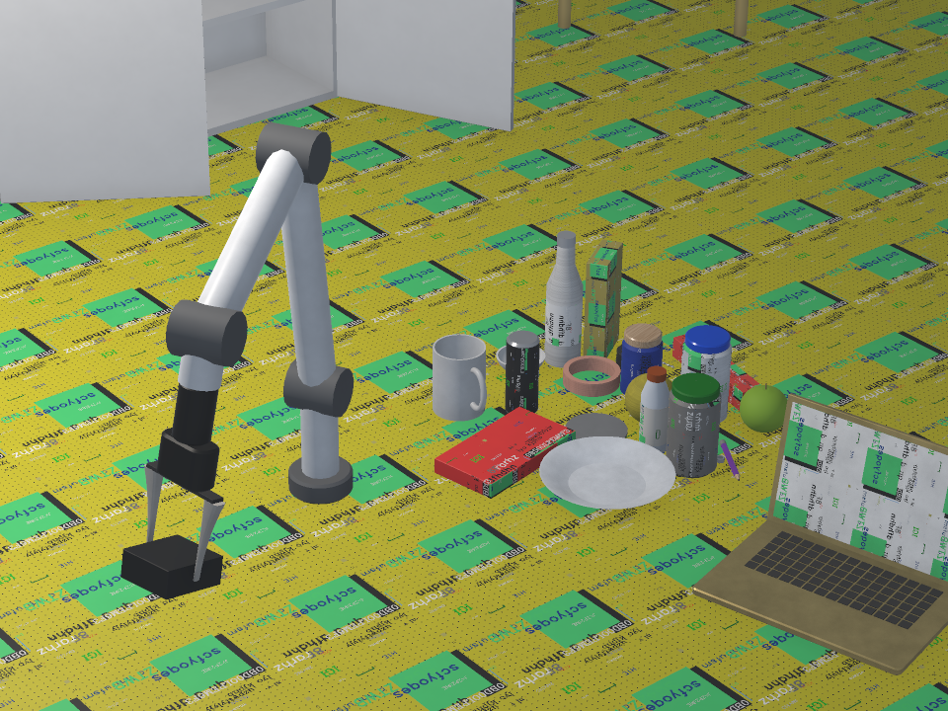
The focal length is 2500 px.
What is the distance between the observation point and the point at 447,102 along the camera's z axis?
4968 mm

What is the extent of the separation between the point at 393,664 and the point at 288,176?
0.682 m

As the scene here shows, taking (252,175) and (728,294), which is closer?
(728,294)

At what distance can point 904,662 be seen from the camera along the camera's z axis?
3416mm

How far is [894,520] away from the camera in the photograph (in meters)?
3.596

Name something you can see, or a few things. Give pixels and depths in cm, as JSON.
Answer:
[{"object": "box", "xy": [170, 567], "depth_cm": 330.5}]

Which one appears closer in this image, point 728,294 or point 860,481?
point 860,481

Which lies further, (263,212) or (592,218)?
(592,218)

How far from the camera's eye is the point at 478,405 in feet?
13.060

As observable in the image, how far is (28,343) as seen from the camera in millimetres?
4184

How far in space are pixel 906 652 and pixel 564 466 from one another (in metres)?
0.657

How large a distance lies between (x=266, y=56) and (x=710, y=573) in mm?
2025

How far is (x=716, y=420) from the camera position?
380.0 cm

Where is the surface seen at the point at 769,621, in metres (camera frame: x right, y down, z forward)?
(0.415, 0.373, 3.503)

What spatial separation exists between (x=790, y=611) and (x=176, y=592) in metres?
0.865

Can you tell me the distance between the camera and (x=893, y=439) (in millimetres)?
3565

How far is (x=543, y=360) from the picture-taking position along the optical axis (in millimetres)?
4101

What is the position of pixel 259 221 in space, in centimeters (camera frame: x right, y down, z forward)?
(-28.7, -17.9, 334.2)
